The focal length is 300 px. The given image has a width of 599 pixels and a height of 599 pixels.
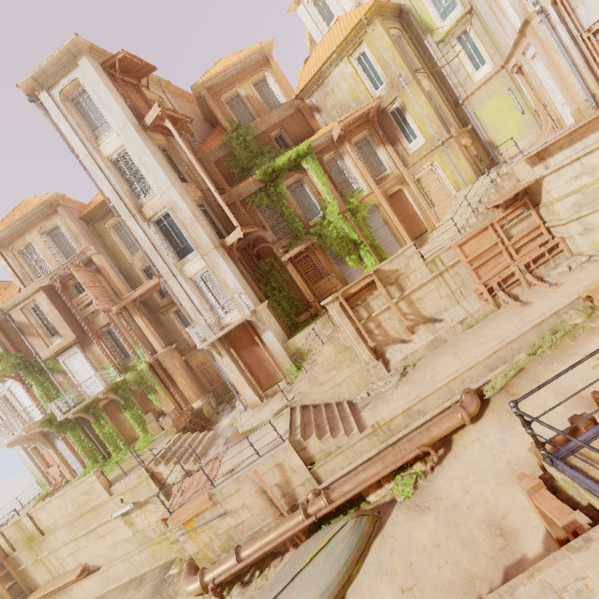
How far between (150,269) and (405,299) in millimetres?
18125

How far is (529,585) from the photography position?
2.29 m

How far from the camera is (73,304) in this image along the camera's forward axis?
20172 mm

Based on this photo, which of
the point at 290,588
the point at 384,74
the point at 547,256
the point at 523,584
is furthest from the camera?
the point at 384,74

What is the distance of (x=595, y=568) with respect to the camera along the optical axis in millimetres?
2162

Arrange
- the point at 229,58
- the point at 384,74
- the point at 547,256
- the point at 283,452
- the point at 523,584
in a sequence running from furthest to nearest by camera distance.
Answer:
the point at 229,58 > the point at 384,74 > the point at 547,256 > the point at 283,452 > the point at 523,584

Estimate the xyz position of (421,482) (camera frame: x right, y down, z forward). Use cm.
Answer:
(405, 606, 992)

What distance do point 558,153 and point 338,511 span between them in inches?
637

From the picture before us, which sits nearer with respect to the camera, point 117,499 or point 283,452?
point 283,452

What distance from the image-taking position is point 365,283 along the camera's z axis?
13.4m

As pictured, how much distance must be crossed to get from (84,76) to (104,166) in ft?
14.9

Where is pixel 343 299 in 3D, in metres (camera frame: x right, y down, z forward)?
(1.94, -0.02, 13.34)

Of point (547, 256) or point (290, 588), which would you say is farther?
point (547, 256)

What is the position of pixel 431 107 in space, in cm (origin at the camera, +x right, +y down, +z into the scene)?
(766, -1112, 1731)

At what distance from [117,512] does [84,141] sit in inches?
748

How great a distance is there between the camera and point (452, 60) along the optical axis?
17.3 metres

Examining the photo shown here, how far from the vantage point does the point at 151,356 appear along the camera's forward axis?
2030cm

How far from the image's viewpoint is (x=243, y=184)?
17.7m

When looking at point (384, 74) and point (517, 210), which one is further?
point (384, 74)

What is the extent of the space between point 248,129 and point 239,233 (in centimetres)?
887

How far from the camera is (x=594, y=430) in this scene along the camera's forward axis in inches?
164

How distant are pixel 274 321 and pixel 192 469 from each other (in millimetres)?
8264

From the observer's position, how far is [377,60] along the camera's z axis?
1780 centimetres
